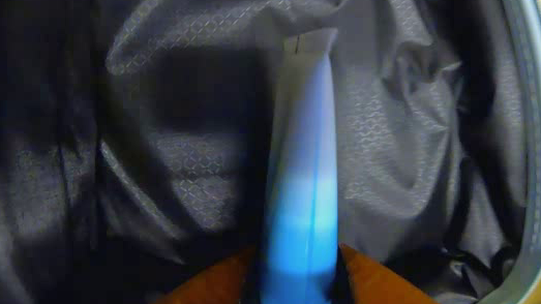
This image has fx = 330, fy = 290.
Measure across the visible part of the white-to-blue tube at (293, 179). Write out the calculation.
Physical size ~ 2.3 cm
Opposite edges: (269, 178), (336, 183)
Size in pixels = sqrt((336 - 269)**2 + (183 - 178)**2) = 67 px
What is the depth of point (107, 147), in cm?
12.4
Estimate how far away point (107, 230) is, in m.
0.123
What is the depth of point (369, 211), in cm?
16.6
